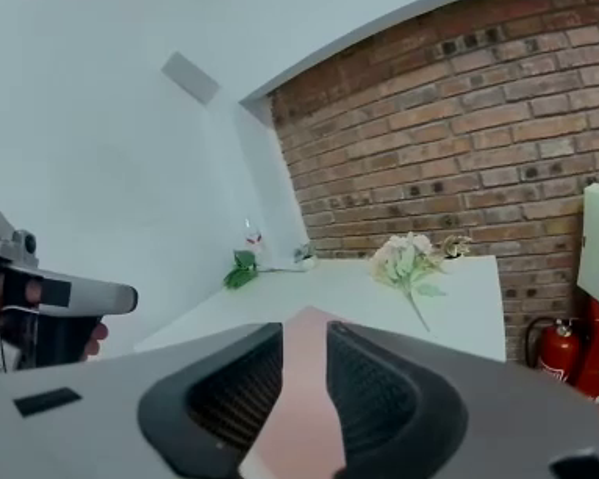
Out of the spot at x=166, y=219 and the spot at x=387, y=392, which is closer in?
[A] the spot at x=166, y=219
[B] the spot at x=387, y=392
B

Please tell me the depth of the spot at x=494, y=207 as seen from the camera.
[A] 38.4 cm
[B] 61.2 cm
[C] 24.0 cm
B

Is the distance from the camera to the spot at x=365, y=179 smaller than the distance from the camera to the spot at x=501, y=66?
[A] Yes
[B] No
B

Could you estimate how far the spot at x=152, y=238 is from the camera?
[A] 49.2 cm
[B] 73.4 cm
B

